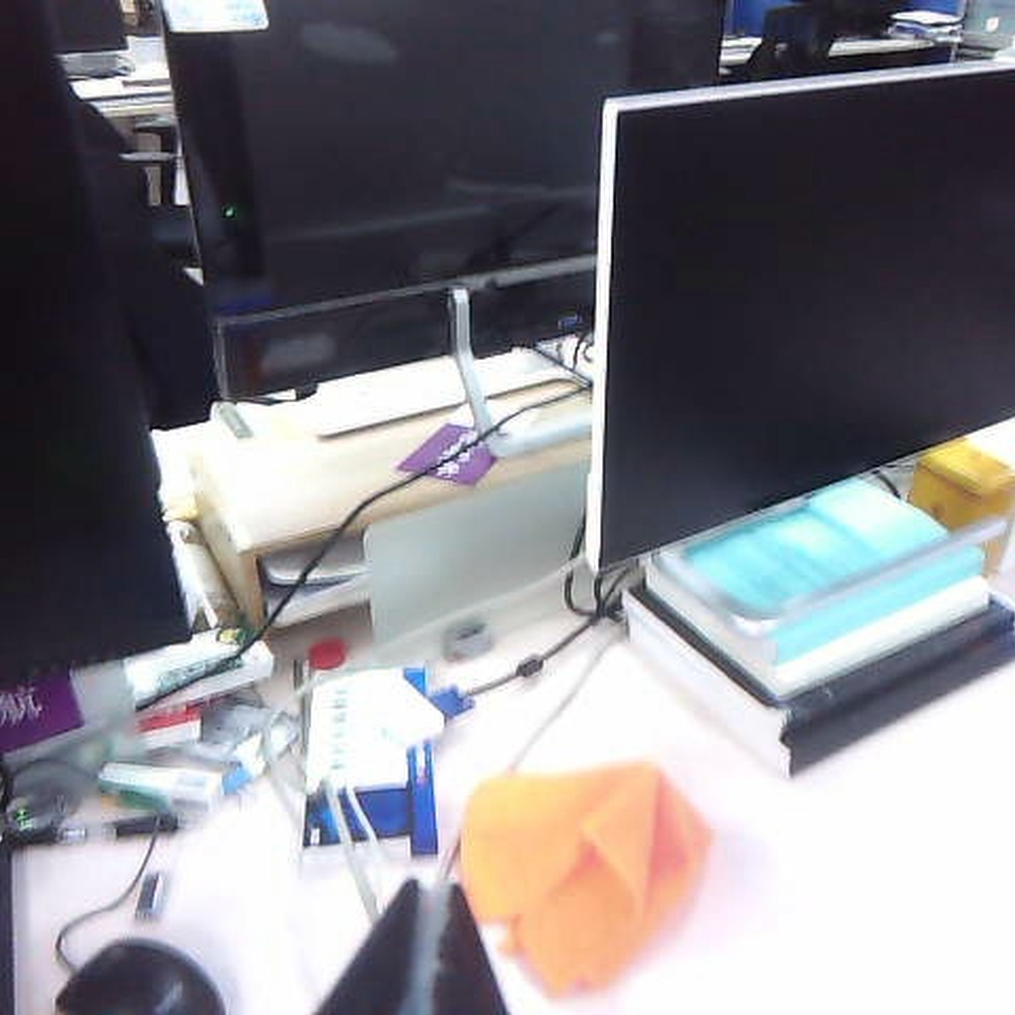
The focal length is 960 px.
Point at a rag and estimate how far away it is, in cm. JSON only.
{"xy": [582, 868], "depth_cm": 62.9}
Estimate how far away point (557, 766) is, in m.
0.78
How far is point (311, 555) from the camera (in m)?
0.84
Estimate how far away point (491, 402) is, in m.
1.04
